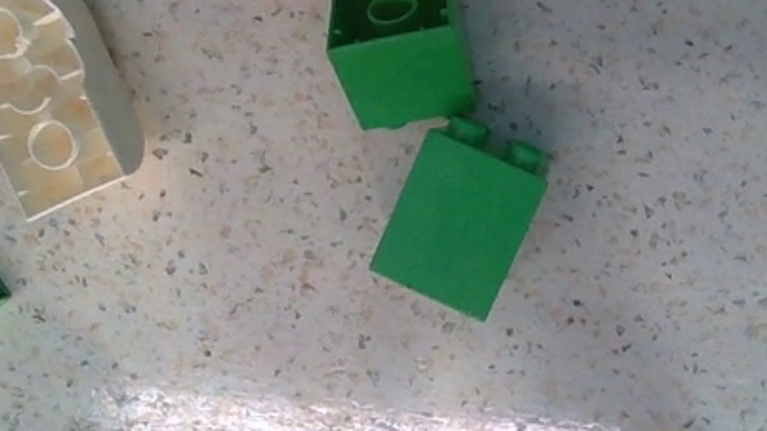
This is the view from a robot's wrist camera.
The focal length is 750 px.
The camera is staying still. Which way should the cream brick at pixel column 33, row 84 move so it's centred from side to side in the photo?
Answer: right
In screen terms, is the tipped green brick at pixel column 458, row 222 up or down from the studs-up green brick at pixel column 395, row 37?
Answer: down
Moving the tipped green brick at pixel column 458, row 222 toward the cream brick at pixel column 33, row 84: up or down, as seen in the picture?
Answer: up
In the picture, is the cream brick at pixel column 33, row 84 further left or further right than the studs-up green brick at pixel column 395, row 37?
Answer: left
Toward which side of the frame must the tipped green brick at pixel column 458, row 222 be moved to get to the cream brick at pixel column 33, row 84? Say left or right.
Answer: left
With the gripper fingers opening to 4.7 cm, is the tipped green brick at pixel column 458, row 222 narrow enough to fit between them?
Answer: yes
